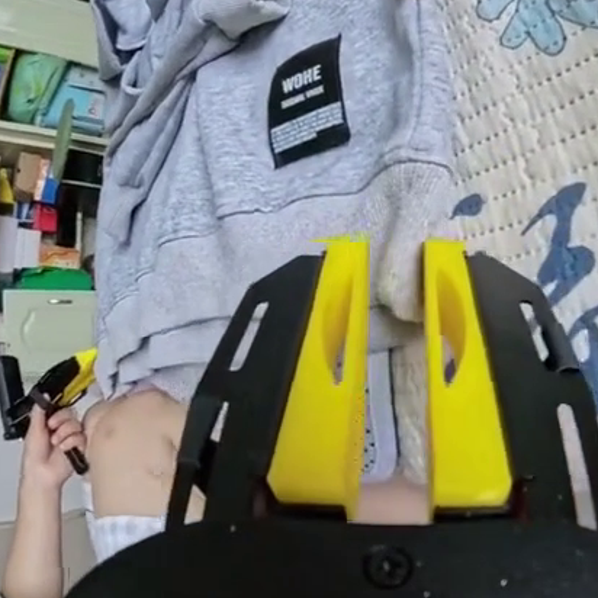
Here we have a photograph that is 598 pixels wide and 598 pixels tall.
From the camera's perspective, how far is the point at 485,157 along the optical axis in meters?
0.18

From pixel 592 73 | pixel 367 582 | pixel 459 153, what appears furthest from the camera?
pixel 459 153

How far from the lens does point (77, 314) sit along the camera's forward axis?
238.6cm

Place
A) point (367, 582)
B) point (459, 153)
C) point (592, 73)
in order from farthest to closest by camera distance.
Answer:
1. point (459, 153)
2. point (592, 73)
3. point (367, 582)

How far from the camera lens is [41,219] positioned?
8.188ft

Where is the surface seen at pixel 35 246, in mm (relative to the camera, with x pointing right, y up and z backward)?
(-1737, 294, -2449)

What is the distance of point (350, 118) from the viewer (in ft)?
0.76

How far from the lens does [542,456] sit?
0.195 feet

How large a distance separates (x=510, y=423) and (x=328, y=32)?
27.6cm

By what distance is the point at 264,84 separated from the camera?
0.29 m

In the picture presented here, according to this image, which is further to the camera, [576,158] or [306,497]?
[576,158]

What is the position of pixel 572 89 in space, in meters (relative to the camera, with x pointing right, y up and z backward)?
(0.119, 0.094, -0.140)

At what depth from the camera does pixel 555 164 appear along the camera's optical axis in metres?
0.15

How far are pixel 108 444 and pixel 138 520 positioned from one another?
106mm

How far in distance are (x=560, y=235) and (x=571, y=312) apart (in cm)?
3.4

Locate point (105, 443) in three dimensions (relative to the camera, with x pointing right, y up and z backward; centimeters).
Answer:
(-26.1, -18.9, -51.1)

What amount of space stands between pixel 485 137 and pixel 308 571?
0.654ft

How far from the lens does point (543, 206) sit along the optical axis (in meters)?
0.16

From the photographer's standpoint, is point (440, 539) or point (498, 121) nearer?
point (440, 539)

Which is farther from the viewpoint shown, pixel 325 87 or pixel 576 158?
pixel 325 87

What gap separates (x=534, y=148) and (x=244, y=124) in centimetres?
21.9

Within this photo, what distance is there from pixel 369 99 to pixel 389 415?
0.18m

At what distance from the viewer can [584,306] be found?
0.14m
